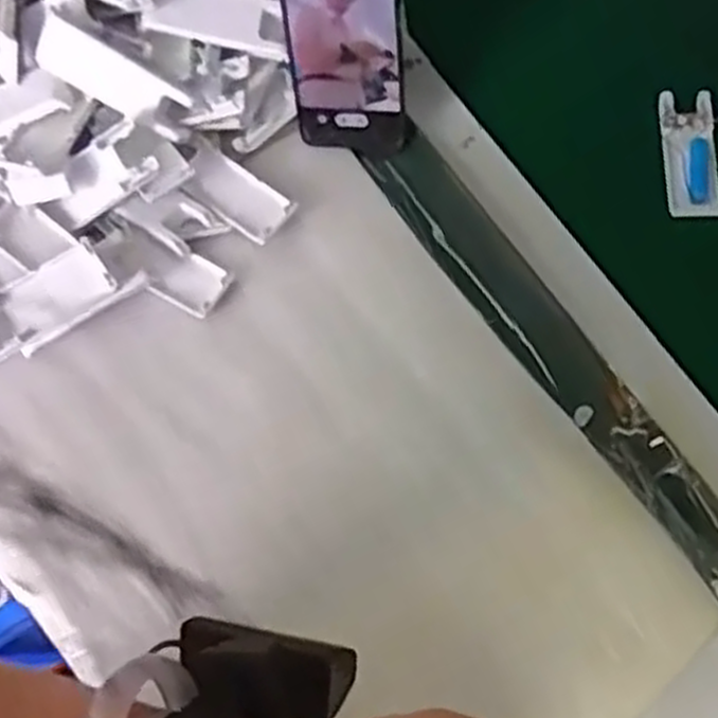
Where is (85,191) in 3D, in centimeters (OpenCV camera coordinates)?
(-17.7, -10.8, 62.9)

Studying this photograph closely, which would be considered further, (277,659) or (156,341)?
(156,341)

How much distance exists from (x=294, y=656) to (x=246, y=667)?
0.065 feet

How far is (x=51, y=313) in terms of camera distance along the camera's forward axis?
608mm

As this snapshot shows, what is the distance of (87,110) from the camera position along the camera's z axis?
63.9 cm

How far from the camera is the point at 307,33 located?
0.61 meters

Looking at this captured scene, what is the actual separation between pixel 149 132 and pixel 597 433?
0.37 m

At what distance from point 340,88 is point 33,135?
0.20 m

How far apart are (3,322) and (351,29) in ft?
0.98

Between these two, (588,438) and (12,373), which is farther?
(12,373)

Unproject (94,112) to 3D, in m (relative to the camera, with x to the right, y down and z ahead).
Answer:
(-0.172, -0.163, 0.642)

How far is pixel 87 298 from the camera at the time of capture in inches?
23.95

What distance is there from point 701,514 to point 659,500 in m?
0.03

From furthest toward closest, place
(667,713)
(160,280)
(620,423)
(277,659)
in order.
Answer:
(160,280) → (620,423) → (667,713) → (277,659)

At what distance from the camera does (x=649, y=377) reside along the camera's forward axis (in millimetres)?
586

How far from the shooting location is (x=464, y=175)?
66.9 centimetres

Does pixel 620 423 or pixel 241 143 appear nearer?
pixel 620 423

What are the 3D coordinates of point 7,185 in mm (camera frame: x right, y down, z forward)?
(-222, -108, 622)

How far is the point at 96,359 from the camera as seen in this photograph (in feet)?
2.11

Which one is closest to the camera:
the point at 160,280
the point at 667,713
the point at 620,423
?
the point at 667,713

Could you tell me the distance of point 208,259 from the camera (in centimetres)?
64.9

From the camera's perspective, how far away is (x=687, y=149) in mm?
629

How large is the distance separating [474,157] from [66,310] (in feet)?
1.02
